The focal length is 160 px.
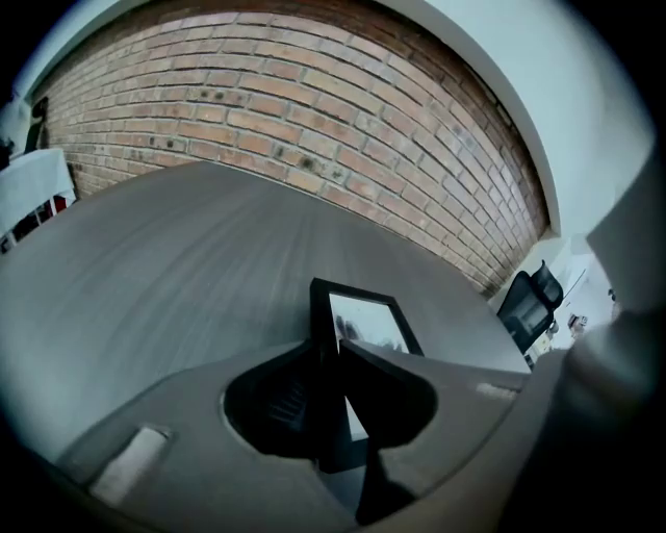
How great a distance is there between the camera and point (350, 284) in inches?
8.36

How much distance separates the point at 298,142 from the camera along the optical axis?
0.390 metres

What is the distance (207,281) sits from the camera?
0.123m

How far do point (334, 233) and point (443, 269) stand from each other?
47.6 centimetres

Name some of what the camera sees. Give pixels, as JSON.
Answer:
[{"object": "brick wall", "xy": [313, 116]}]

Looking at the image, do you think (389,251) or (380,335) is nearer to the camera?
(380,335)

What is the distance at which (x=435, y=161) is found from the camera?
1.386 feet

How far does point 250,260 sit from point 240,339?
9.3 cm

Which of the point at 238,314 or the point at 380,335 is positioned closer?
the point at 238,314

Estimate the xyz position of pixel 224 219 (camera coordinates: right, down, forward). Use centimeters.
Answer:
(-15.8, -7.0, 20.4)

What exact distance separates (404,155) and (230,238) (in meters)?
0.540

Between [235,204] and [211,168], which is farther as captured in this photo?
[211,168]

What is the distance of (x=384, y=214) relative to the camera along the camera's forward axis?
0.539m

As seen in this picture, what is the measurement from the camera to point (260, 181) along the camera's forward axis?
1.324ft

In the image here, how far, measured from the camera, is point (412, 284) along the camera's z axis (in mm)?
300

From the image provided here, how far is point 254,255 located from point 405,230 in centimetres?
57.1

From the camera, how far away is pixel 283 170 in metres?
0.437

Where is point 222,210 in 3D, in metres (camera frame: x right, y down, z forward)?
(-0.174, -0.089, 0.217)
